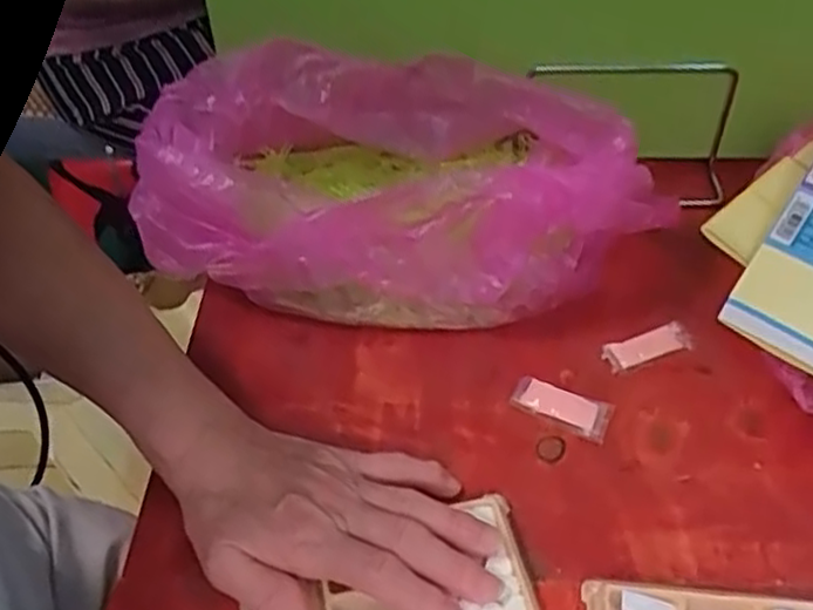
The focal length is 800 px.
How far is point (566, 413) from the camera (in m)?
0.46
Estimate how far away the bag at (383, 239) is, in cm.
53.4
